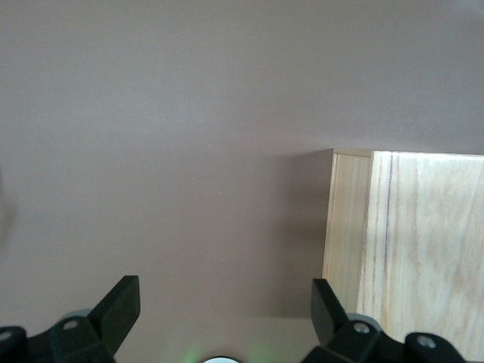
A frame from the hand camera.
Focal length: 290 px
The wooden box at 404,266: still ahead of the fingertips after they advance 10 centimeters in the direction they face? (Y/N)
Y
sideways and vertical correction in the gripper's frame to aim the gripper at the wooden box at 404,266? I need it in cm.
right 26.6 centimeters, down 9.6 centimeters
